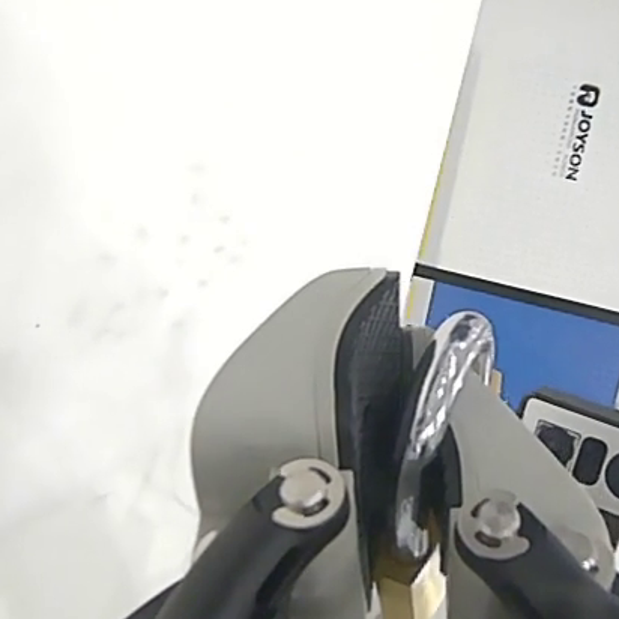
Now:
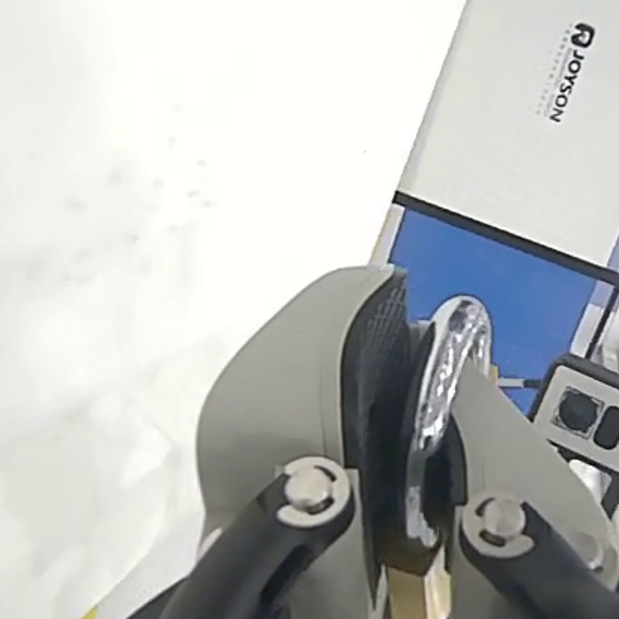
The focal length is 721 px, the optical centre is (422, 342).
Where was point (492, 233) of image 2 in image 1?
[520, 295]
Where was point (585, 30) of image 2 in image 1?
[589, 90]
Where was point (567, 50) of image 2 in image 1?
[574, 111]
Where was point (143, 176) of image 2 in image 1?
[168, 234]
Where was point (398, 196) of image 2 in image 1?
[422, 268]
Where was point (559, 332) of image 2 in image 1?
[603, 389]
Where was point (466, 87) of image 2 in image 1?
[481, 159]
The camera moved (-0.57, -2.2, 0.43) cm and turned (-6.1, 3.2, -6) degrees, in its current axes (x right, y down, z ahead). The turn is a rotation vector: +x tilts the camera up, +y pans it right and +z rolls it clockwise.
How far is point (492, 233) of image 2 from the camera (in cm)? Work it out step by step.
In image 1: (520, 295)
Lens distortion: small
Corrected for the turn = (520, 295) rotated by (6.1, -3.2, 6) degrees = (489, 226)
Disparity in y = 226 − 233 = -7 px, too small to triangulate
Estimated depth ≈ 324.3 cm
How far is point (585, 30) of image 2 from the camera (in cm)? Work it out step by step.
In image 1: (589, 90)
Lens distortion: small
Corrected for the turn = (589, 90) rotated by (6.1, -3.2, 6) degrees = (583, 22)
Disparity in y = 22 − 30 = -8 px, too small to triangulate
Estimated depth ≈ 292.4 cm
